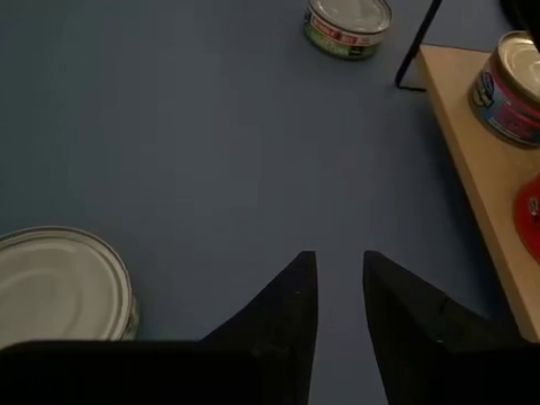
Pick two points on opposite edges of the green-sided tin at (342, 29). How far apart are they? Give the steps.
True size ≈ 7.7 cm
Edges: (304, 29), (386, 29)
Apparent size = 386 - 304 = 82 px
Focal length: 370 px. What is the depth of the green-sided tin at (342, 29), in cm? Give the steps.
Depth = focal length × true size / apparent size = 370 × 7.7 / 82 = 34.7 cm
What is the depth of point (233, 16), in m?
0.36
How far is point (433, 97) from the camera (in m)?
0.30
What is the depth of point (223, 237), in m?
0.24
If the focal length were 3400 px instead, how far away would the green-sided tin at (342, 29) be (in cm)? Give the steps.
Depth = focal length × true size / apparent size = 3400 × 7.7 / 82 = 319.3 cm
